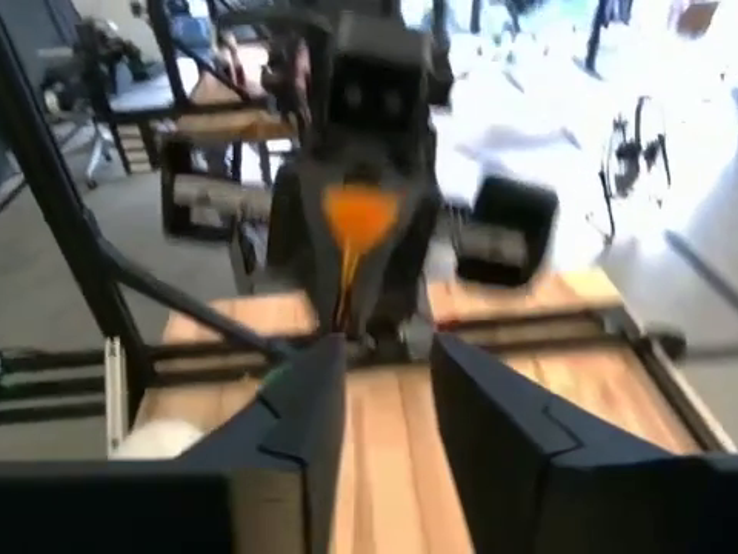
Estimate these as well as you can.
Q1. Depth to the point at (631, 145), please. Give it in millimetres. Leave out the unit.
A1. 2390

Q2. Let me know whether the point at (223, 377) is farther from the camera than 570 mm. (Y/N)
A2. Y.

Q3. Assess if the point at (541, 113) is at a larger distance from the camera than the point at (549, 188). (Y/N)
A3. Y.

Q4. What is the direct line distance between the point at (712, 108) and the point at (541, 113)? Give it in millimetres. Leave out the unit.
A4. 1221

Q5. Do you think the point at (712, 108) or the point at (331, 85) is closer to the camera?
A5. point at (331, 85)

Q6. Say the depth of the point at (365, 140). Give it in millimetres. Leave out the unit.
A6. 235

